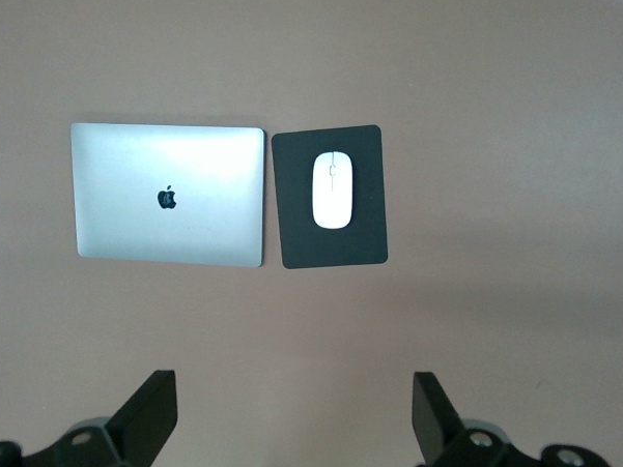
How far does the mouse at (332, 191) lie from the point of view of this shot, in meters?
0.595 m
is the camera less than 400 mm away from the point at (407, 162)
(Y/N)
N
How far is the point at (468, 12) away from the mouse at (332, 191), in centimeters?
31.4 cm
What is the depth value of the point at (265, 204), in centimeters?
62.5 cm
